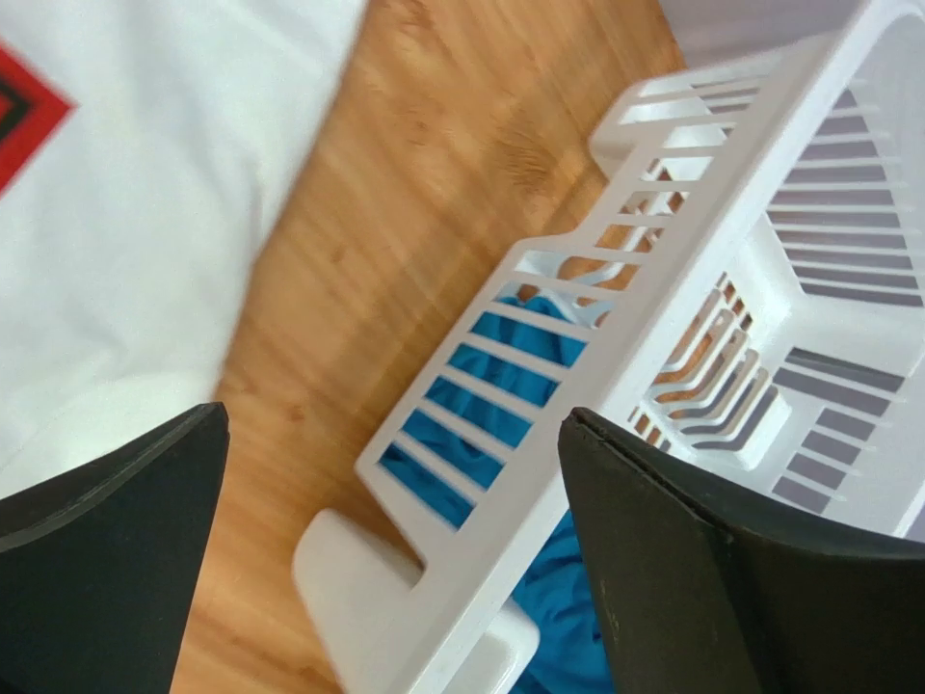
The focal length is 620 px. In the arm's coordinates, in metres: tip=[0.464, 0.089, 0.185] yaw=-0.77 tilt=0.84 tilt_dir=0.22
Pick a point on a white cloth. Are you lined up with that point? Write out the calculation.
White cloth: pixel (52, 343)
Going straight down, the gripper lands at: (212, 321)
Gap right in the picture ≈ -0.067 m
Gap up in the picture ≈ -0.003 m
Picture right, in the arm's axes = (cos(yaw), sin(yaw)) = (cos(-0.77), sin(-0.77)) = (0.718, -0.696)
Picture up, in the arm's axes = (-sin(yaw), cos(yaw)) = (0.696, 0.718)
Move = gap right * picture right + gap up * picture up = -0.067 * (0.718, -0.696) + (-0.003) * (0.696, 0.718) = (-0.050, 0.044) m
Goal = tip + move = (0.464, 0.089) + (-0.050, 0.044) = (0.414, 0.133) m
Distance to move = sqrt((-0.050)^2 + 0.044^2) = 0.067 m
Lined up (within 0.02 m)? 0.067 >= 0.02, so no
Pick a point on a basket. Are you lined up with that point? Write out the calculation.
Basket: pixel (776, 280)
Going straight down, the gripper lands at: (212, 321)
Gap right in the picture ≈ 0.421 m
Gap up in the picture ≈ -0.008 m (measured parallel to the ground, though from here the point appears above the landing spot)
Picture right, in the arm's axes = (cos(yaw), sin(yaw)) = (cos(-0.77), sin(-0.77)) = (0.718, -0.696)
Picture up, in the arm's axes = (-sin(yaw), cos(yaw)) = (0.696, 0.718)
Move = gap right * picture right + gap up * picture up = 0.421 * (0.718, -0.696) + (-0.008) * (0.696, 0.718) = (0.297, -0.299) m
Goal = tip + move = (0.464, 0.089) + (0.297, -0.299) = (0.761, -0.210) m
Distance to move = sqrt(0.297^2 + (-0.299)^2) = 0.421 m
Lined up (within 0.02 m)? 0.421 >= 0.02, so no
